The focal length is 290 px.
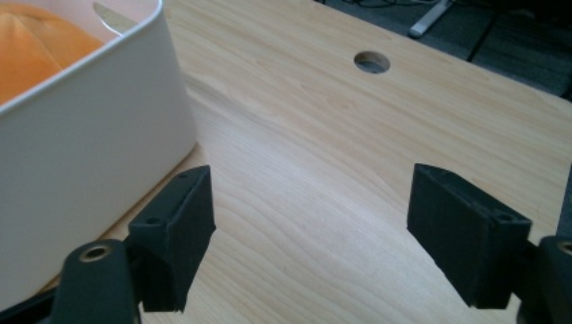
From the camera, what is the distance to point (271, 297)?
23.6cm

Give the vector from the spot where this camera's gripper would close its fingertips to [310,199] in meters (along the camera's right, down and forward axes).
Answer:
(0.016, 0.030, 0.173)

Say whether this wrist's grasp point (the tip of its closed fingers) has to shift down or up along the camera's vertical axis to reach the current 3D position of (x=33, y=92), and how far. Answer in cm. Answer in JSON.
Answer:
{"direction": "up", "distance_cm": 4.2}

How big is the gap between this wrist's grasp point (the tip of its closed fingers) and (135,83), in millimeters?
152

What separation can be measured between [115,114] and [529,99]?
47.1 cm

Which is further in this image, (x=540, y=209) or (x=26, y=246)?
(x=540, y=209)

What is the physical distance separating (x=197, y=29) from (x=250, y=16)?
0.08m

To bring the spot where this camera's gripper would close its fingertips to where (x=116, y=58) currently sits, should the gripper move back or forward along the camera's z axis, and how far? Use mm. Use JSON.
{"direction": "forward", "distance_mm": 64}

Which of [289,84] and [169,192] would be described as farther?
[289,84]

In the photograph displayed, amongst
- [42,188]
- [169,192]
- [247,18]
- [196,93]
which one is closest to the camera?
[169,192]

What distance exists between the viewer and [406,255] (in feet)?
0.84

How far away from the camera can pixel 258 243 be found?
26.0cm

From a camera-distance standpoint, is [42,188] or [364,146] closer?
[42,188]

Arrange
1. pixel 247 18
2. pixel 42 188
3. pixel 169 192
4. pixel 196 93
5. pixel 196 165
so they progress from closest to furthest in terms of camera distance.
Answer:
1. pixel 169 192
2. pixel 42 188
3. pixel 196 165
4. pixel 196 93
5. pixel 247 18

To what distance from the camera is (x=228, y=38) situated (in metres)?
0.43

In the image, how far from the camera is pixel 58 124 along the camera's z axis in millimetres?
167

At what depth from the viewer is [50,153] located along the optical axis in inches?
6.76

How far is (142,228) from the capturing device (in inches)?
2.51

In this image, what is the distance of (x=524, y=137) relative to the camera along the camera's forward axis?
34.1 cm

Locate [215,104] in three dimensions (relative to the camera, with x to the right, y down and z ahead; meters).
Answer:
(-0.084, -0.068, 0.352)

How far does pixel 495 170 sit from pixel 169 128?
0.33 m

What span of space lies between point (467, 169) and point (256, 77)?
268 mm

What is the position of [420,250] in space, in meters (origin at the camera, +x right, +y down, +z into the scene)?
(0.120, 0.079, 0.261)

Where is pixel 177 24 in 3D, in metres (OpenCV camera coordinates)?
(-0.163, -0.206, 0.439)

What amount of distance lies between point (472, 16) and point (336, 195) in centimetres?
195.1

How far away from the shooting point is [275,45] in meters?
0.42

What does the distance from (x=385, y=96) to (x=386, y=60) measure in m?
0.08
